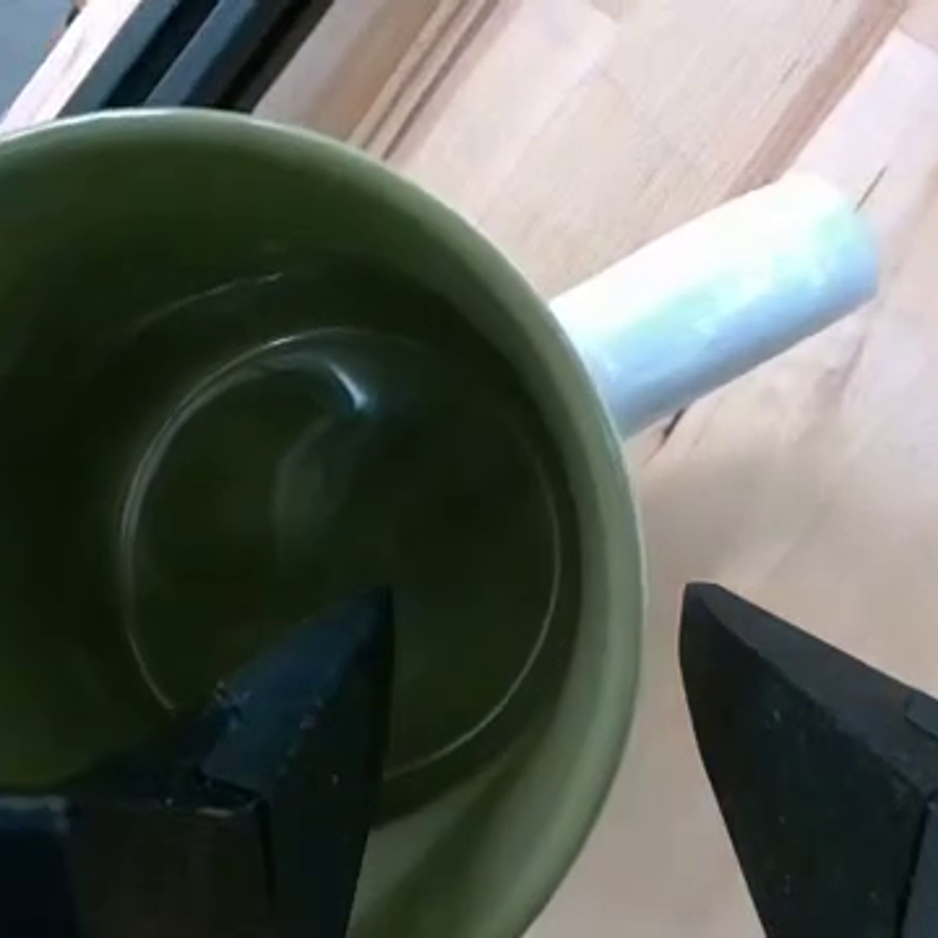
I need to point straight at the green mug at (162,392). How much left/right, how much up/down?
left: 63 mm, then up: 20 mm
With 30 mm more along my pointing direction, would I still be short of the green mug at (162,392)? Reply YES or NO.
YES
